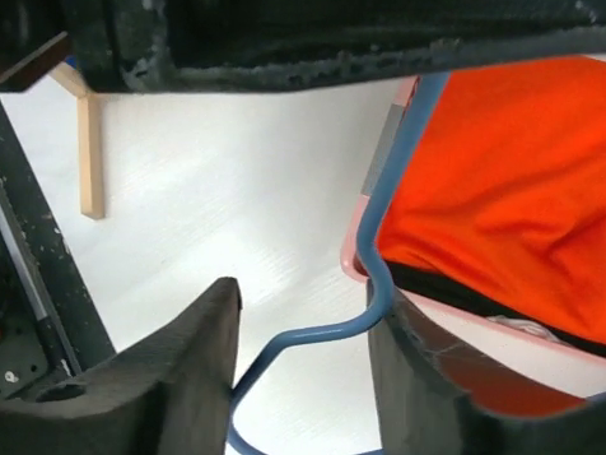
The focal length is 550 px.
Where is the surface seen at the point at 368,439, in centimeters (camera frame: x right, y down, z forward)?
(5.5, 17.6, 45.6)

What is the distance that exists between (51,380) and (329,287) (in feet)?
0.892

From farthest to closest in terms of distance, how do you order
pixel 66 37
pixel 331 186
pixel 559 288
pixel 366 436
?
pixel 331 186 > pixel 366 436 > pixel 559 288 > pixel 66 37

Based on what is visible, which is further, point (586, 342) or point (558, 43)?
point (586, 342)

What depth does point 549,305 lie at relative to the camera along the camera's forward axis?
0.371 m

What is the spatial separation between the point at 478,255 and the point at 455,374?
1.065ft

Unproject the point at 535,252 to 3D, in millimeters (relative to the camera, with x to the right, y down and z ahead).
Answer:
(162, 18, 381)

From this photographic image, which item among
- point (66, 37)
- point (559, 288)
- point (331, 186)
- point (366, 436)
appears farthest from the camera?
point (331, 186)

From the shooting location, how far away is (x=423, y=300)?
396 millimetres

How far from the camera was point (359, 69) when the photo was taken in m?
0.064

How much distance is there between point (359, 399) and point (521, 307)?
16.2 cm

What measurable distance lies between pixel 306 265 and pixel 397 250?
0.108 meters

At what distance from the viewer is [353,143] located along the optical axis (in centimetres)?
52.2

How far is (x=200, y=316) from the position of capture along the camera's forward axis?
11.2 cm

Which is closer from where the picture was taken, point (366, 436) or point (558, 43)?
point (558, 43)

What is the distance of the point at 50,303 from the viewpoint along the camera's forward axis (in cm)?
53.9

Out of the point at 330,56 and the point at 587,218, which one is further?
the point at 587,218

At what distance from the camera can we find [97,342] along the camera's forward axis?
521mm

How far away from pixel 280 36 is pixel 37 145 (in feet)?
1.938

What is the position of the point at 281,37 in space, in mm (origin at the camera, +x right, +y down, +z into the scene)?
(-2, -21, 62)

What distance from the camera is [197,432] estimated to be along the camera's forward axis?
3.51 inches

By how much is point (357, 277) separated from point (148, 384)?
337 mm

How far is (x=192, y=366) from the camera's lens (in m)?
0.087
